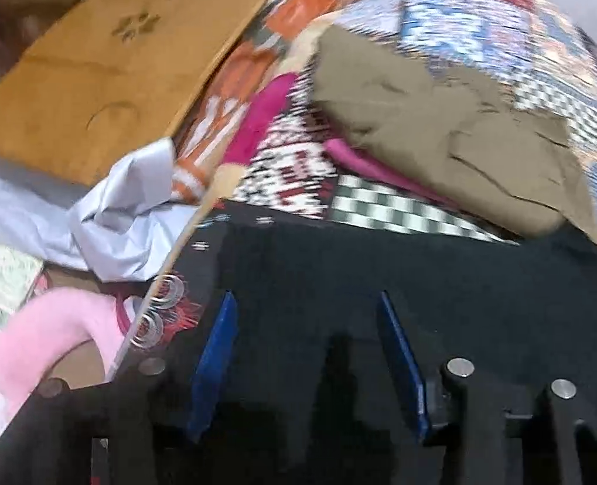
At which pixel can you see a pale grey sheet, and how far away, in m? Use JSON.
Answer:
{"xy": [118, 217], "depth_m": 0.284}

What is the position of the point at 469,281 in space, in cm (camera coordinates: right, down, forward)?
(9.6, 2.3, 18.5)

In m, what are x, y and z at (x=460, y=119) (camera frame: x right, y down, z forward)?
(0.145, -0.108, 0.286)

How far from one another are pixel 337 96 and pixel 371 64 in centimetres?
7.6

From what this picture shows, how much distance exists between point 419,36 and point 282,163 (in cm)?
32.4

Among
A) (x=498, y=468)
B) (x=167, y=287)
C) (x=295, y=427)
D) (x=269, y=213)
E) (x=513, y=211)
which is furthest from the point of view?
(x=513, y=211)

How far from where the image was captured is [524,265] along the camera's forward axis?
0.20 meters

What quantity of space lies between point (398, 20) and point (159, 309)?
1.662 ft

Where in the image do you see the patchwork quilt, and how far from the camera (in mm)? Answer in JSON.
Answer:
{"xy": [510, 24], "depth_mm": 435}

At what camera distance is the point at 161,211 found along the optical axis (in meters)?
0.34

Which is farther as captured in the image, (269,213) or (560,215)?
(560,215)

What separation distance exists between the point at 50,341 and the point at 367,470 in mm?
330

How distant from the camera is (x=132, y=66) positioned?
1.249 feet

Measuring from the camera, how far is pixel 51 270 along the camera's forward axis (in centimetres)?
35.5

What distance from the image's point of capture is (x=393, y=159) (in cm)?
26.9

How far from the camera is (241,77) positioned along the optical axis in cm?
44.9

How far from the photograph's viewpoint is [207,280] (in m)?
0.18

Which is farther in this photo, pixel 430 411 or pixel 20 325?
pixel 20 325

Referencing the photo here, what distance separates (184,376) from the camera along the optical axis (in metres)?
0.08

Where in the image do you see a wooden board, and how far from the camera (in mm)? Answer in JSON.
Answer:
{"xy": [112, 82], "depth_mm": 365}

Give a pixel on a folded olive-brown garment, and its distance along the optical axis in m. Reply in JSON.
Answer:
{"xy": [451, 135], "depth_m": 0.278}
